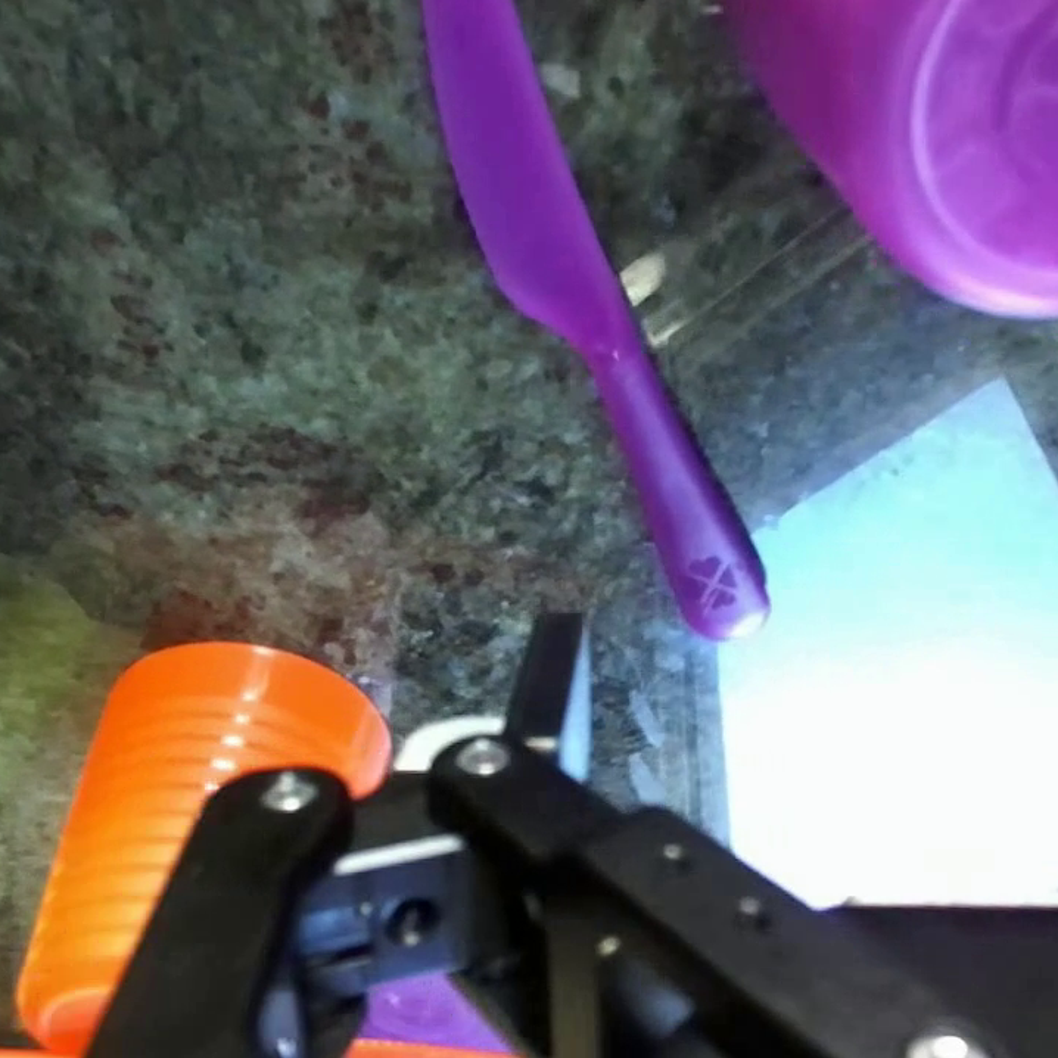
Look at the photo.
If the wrist turned the camera away from the thin handle, would it be turning left or right?
left

Suppose another picture is butted against this photo's right edge. Is the thin handle nearer that shared border than the opposite edge?
yes

